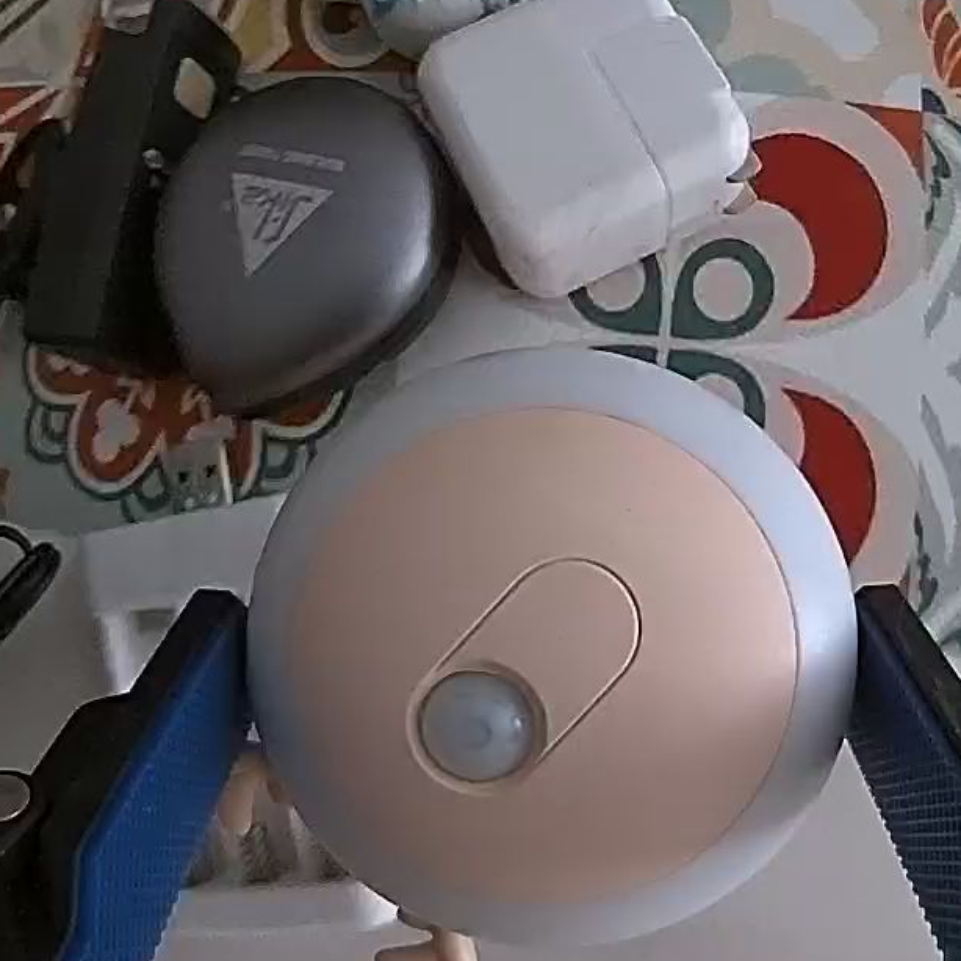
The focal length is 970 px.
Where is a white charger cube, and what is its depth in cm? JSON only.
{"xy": [587, 119], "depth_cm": 14.6}
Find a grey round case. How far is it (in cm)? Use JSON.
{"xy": [309, 226], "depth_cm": 15.0}
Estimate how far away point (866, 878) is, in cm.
14.1
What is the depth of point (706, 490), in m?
0.098
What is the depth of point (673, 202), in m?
0.147
